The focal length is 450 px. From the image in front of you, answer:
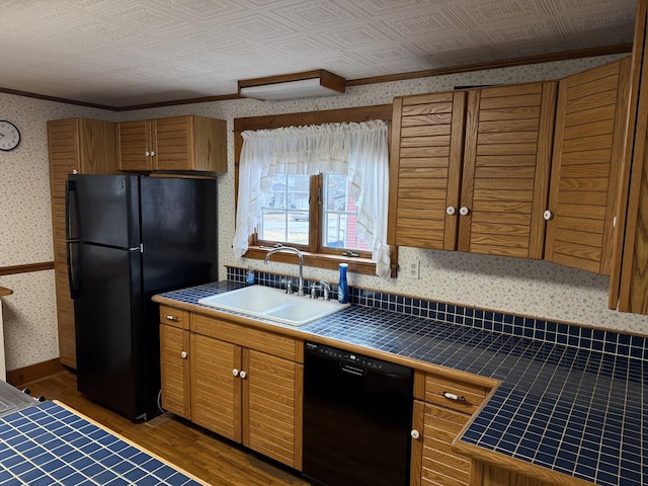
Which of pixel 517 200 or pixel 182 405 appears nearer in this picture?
pixel 517 200

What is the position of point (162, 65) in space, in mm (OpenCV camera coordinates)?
(-909, -1000, 2549)

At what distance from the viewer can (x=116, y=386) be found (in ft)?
10.4

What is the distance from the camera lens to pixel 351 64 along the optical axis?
2436mm

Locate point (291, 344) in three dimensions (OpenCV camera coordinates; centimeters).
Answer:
(-18, 55, 243)

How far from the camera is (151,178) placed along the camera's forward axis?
301 cm

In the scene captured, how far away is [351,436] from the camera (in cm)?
225

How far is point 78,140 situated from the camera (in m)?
3.44

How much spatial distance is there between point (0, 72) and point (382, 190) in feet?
8.15

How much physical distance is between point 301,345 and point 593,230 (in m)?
1.45

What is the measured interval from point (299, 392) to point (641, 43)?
2056 millimetres

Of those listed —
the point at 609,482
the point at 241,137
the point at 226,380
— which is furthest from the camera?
the point at 241,137

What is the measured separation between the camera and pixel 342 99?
285cm

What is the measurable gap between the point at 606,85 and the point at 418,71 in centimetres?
112

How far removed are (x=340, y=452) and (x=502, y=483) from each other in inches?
42.6

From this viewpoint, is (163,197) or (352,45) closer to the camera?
(352,45)

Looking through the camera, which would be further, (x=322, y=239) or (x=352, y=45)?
(x=322, y=239)

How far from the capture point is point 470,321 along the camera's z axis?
98.3 inches

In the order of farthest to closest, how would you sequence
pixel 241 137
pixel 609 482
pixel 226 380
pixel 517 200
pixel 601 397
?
pixel 241 137
pixel 226 380
pixel 517 200
pixel 601 397
pixel 609 482

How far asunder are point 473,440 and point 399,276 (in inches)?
56.1

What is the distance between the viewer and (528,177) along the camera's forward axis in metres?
1.96

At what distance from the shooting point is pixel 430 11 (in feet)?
5.53

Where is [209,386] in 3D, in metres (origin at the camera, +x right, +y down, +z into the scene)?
(-0.73, 0.91, 2.87)
